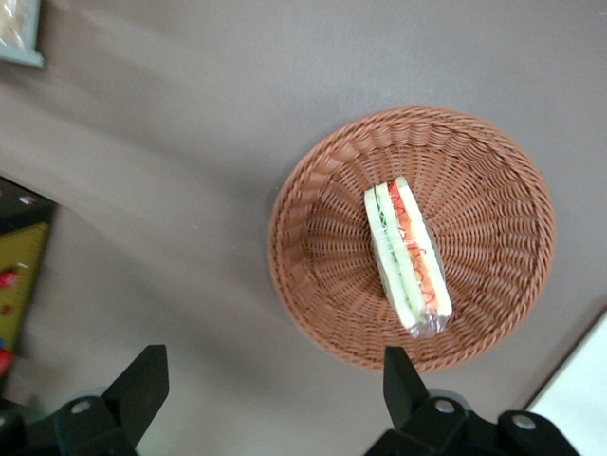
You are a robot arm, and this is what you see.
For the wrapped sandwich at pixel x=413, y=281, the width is 53 millimetres.
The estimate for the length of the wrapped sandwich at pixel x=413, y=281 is 159 millimetres.
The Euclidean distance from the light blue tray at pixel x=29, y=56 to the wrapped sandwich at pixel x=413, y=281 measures 456 millimetres.
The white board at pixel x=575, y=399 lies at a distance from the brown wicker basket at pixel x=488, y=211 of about 286 millimetres.
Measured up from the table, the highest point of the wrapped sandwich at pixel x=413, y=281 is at 127 millimetres.
